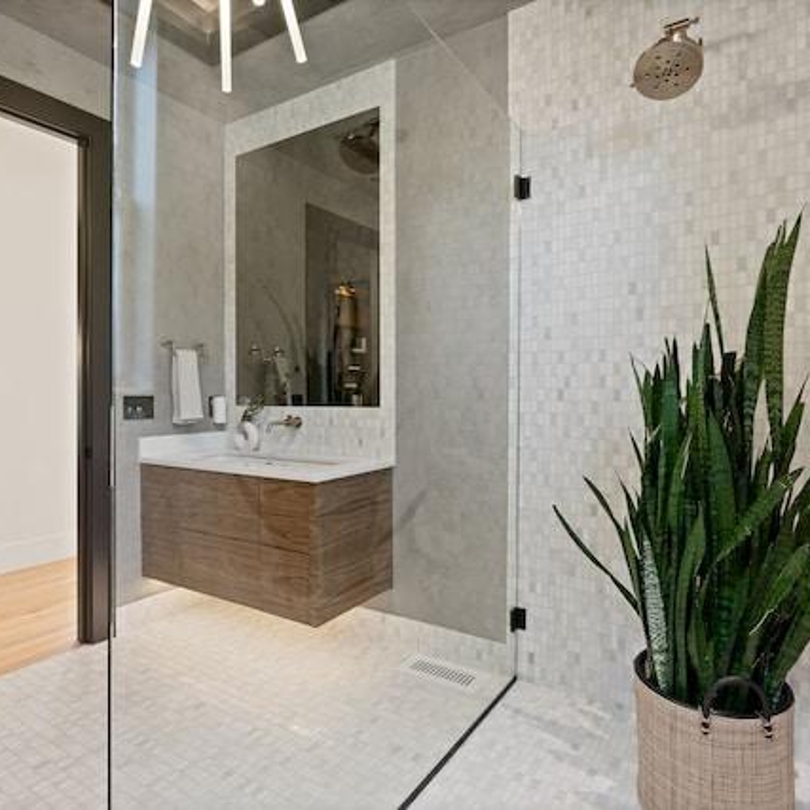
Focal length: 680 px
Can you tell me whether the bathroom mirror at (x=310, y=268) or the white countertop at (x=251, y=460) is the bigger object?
The bathroom mirror
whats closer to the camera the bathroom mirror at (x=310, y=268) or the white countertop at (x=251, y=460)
The white countertop
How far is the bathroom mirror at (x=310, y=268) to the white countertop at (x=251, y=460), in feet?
Roughly 2.7 feet
